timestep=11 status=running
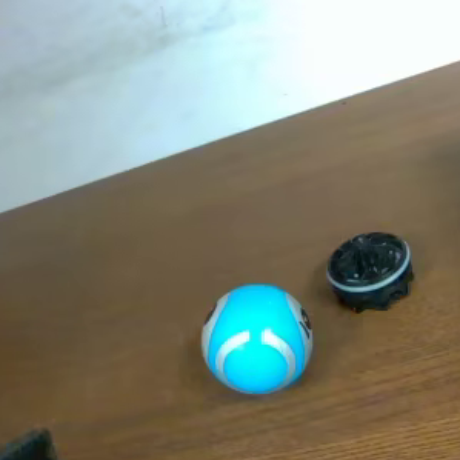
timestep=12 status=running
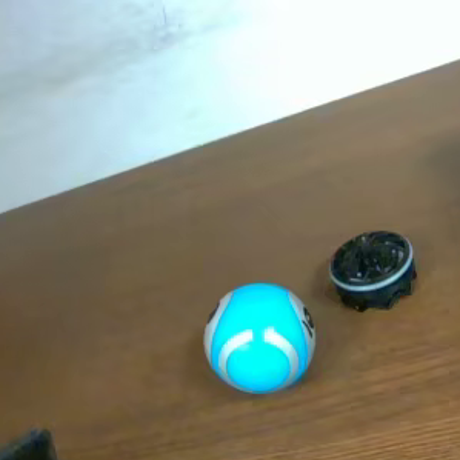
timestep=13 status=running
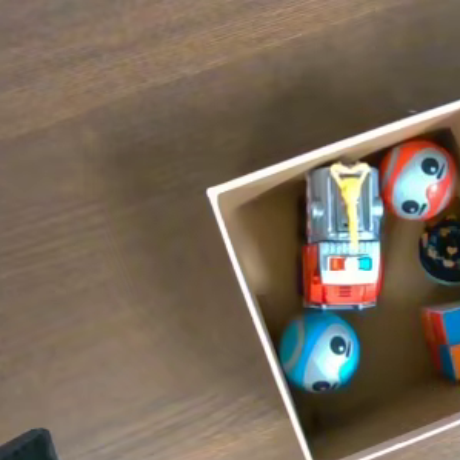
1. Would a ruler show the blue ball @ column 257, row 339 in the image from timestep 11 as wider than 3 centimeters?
yes
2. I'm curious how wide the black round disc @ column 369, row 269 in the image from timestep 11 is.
Roughly 5.2 centimeters.
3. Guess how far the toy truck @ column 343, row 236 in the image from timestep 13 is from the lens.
Roughly 33.3 centimeters.
